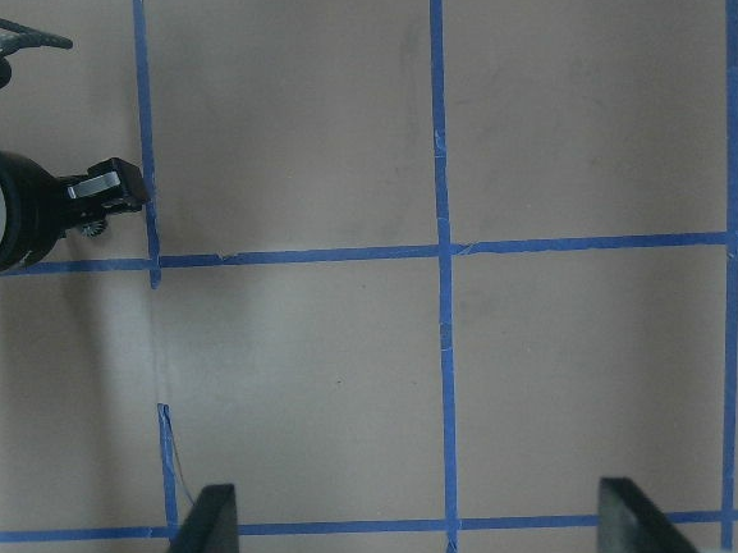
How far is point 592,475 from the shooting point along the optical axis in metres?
0.513

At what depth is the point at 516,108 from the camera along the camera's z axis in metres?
0.488

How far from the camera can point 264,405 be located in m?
0.516

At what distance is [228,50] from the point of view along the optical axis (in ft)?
1.609

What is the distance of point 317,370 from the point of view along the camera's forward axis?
1.679 feet

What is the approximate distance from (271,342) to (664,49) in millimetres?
403

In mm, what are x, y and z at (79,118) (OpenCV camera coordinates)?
(-242, -132, 499)

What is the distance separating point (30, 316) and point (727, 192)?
0.598m

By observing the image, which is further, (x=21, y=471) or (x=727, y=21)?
(x=21, y=471)

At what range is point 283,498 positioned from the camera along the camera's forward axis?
522 mm

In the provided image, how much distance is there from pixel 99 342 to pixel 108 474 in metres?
0.118

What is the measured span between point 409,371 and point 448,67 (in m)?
0.255

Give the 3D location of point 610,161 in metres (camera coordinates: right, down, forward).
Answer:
(0.199, -0.094, 0.490)

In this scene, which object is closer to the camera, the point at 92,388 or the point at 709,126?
the point at 709,126

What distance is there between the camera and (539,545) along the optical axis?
20.44 inches

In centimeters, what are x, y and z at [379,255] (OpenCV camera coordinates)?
(0.9, -1.8, 50.2)

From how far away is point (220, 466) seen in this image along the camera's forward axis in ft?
1.711

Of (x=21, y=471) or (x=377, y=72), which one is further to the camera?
(x=21, y=471)

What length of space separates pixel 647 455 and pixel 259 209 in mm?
393

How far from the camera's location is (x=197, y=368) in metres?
0.514

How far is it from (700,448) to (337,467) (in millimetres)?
313
